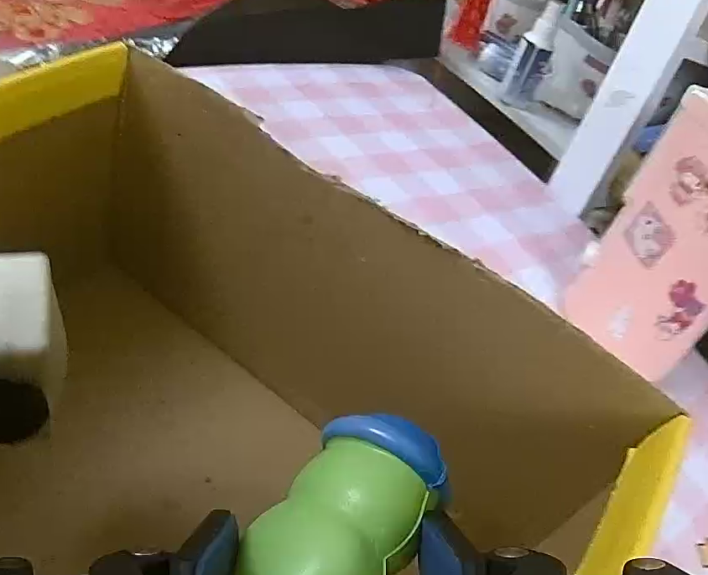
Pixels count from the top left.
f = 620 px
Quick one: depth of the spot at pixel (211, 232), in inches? About 9.4 inches.
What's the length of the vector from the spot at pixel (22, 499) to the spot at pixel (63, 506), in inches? About 0.6 inches.
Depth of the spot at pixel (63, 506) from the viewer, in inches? About 7.8 inches.
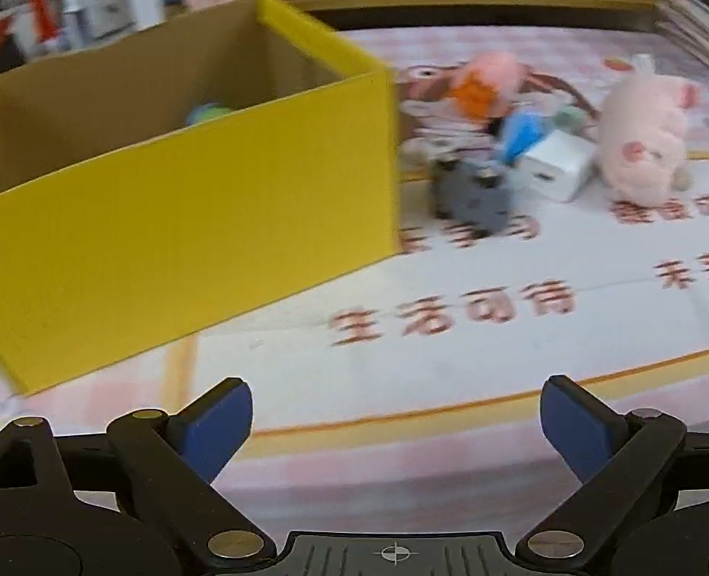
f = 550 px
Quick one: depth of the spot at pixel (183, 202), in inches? About 9.2 inches.
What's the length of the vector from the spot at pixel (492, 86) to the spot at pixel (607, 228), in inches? About 6.1 inches.
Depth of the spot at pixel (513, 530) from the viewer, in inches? About 7.9 inches.
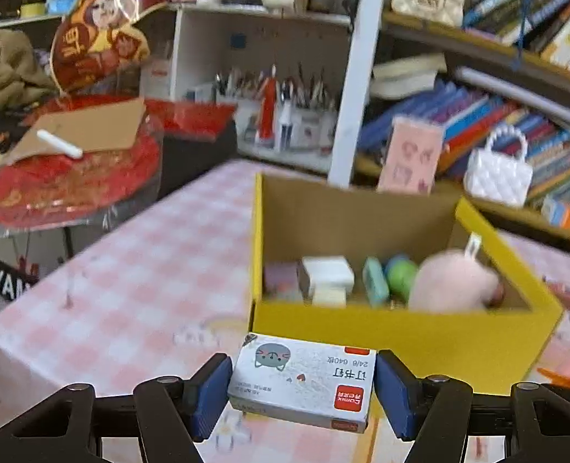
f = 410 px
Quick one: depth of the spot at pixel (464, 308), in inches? About 12.9 inches.
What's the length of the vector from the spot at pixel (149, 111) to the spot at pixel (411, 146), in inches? About 20.5 inches.
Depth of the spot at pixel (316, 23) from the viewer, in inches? About 36.2 inches.
